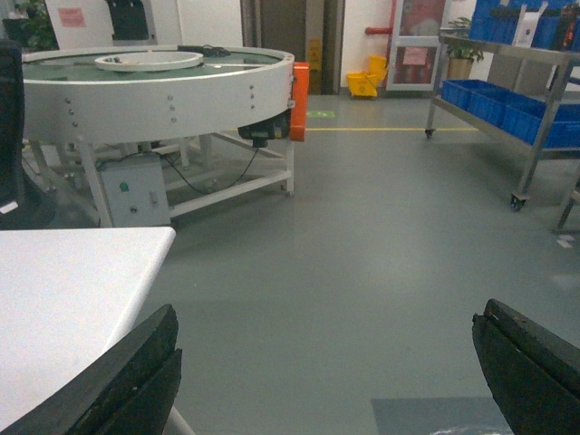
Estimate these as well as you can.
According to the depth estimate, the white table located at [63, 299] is 47.3 cm from the camera.
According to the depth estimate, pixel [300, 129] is 209.4 cm from the camera.
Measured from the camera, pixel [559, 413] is 7.4 cm away.
